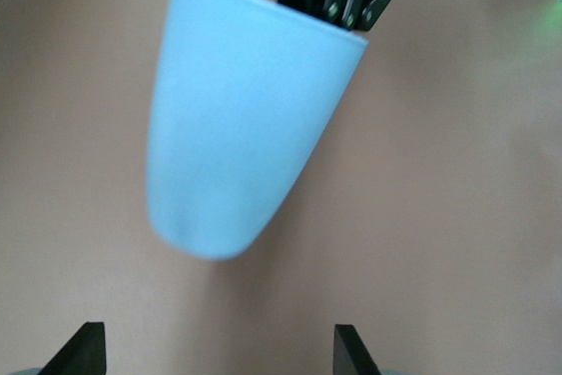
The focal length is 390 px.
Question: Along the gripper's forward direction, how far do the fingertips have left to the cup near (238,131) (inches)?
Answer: around 1.2 inches

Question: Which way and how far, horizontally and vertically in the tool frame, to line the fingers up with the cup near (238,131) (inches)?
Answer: right: 0.3 inches; up: 3.4 inches

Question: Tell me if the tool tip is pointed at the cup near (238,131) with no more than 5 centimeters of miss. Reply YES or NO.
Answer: NO

